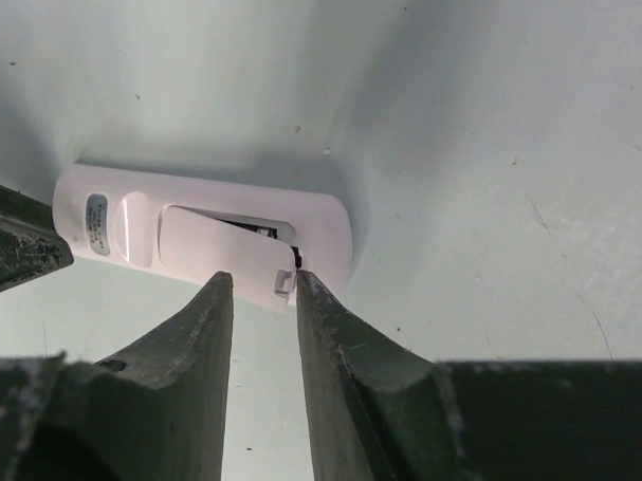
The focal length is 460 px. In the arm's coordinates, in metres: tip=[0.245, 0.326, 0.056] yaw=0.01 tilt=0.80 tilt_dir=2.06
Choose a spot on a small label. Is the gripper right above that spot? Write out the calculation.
Small label: pixel (95, 211)
Where the gripper would land: (279, 271)
Offset right in the image ≈ -0.090 m
Offset up in the image ≈ 0.015 m
Image right, in the arm's axes = (cos(yaw), sin(yaw)) = (cos(0.01), sin(0.01)) = (1.000, 0.010)
Image up, in the arm's axes = (-sin(yaw), cos(yaw)) = (-0.010, 1.000)
Move = offset right · image right + offset up · image up = -0.090 · (1.000, 0.010) + 0.015 · (-0.010, 1.000) = (-0.090, 0.014) m
Target = tip + move = (0.245, 0.326) + (-0.090, 0.014) = (0.155, 0.340) m
Length of the move = √((-0.090)² + 0.014²) = 0.091 m
Lined up (within 0.02 m)? 0.091 ≥ 0.02, so no
